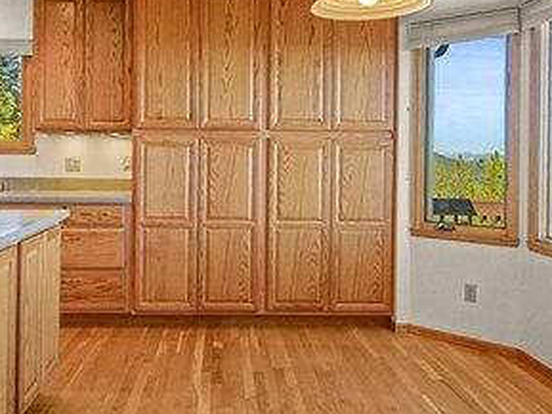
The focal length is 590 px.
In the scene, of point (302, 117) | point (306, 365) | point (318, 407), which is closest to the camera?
point (318, 407)

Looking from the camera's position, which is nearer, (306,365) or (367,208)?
(306,365)

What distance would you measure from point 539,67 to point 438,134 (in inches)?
32.4

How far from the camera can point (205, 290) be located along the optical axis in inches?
168

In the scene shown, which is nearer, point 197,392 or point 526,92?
point 197,392

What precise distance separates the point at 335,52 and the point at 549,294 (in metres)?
2.08

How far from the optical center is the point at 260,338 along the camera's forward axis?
4053 mm

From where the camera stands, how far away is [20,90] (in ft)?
15.7

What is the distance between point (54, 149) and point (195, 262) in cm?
162

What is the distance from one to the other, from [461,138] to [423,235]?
2.34 feet

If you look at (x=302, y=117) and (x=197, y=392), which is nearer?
(x=197, y=392)

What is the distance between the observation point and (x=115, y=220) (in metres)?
4.22

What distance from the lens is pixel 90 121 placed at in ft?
14.6

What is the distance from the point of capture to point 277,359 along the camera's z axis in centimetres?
361

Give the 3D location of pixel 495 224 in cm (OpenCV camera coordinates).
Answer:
(140, 10, 394)

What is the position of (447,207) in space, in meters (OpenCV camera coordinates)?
(1.17, -0.01, 4.17)

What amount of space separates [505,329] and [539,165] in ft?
3.38

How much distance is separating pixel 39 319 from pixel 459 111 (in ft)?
9.75

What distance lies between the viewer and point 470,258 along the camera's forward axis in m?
3.96

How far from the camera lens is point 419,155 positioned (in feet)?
14.0

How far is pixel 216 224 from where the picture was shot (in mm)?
4224

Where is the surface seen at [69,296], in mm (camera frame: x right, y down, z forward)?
(-1486, 640, 4203)

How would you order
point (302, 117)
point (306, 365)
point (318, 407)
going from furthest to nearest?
point (302, 117) > point (306, 365) > point (318, 407)
